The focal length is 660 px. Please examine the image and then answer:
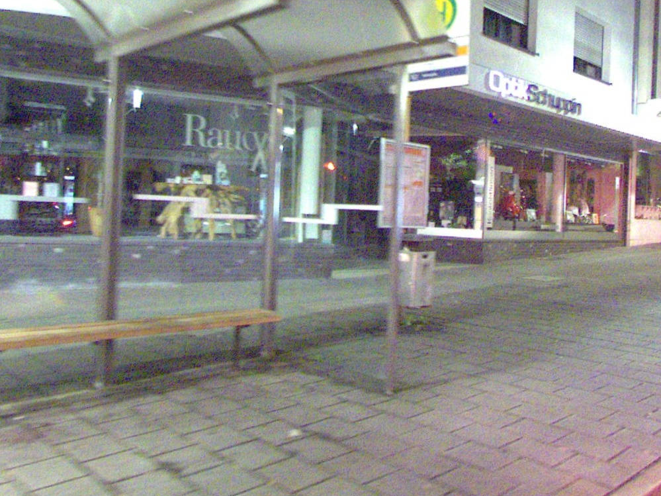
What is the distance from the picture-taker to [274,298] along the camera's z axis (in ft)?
27.5

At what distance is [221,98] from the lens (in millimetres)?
9831

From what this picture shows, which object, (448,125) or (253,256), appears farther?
(448,125)

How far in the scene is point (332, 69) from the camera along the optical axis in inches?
197

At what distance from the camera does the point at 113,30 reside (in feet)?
14.2

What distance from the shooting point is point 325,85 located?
400 inches

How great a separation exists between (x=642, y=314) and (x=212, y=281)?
536 centimetres

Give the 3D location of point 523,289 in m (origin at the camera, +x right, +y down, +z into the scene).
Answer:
(2.76, 0.55, 9.91)

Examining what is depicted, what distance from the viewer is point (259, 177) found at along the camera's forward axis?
47.8ft

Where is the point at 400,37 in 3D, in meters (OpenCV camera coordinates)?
(0.47, -1.39, 4.47)

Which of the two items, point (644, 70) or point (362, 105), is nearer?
point (362, 105)

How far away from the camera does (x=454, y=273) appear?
1132 centimetres

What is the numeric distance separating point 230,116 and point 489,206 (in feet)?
20.4

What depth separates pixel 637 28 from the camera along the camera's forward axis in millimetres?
18563

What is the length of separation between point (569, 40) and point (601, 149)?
315cm

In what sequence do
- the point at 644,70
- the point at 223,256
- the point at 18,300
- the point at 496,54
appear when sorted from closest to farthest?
the point at 18,300
the point at 223,256
the point at 496,54
the point at 644,70

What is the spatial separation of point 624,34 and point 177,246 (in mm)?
14333

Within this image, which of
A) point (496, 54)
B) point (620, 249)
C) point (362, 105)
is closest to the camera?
point (362, 105)

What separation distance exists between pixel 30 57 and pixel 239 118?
730 cm

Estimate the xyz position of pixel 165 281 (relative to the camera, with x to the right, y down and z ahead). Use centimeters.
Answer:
(-232, 44, 910)

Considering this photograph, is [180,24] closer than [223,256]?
Yes

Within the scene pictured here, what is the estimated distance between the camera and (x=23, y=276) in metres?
8.16

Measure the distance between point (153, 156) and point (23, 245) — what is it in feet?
30.3
